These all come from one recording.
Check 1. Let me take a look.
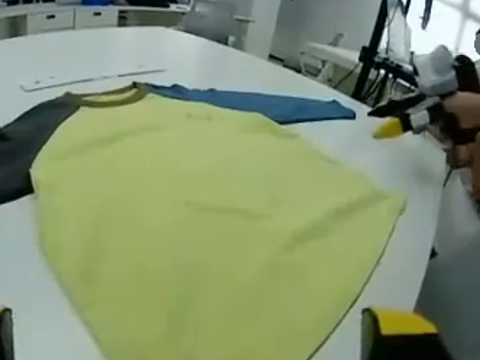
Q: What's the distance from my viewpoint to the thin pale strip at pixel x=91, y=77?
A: 0.480 meters.
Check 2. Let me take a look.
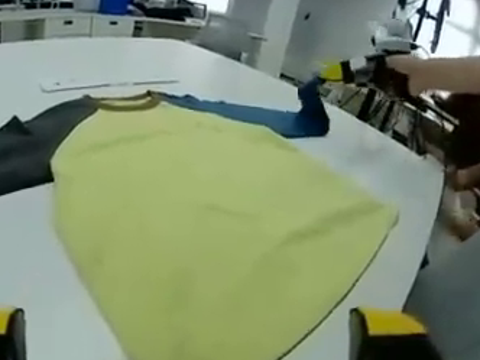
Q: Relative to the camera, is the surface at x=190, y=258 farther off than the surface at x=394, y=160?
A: No.
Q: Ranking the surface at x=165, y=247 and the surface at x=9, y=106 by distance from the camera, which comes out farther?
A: The surface at x=9, y=106.
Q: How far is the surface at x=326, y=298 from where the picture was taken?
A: 0.228 meters.
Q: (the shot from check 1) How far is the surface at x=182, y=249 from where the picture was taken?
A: 0.220 meters.
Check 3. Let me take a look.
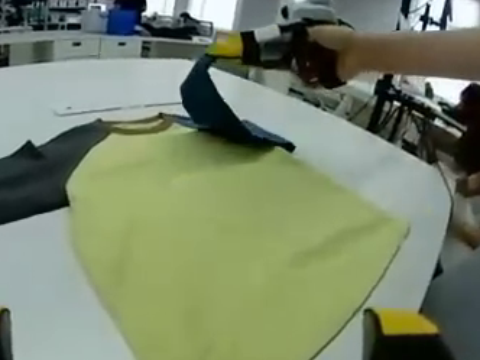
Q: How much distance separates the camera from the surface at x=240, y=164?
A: 0.419 meters.
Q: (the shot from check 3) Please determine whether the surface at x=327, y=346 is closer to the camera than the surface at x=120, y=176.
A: Yes.
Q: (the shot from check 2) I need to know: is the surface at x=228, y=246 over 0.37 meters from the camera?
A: No.
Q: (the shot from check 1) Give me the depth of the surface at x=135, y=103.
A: 0.414 meters.
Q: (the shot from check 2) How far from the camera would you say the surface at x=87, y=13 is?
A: 1.975 meters.
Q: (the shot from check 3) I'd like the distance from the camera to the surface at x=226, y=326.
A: 0.195 meters.
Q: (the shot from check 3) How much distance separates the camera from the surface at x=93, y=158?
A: 0.353 meters.
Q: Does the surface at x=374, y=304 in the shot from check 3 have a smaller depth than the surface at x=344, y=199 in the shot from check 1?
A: Yes.
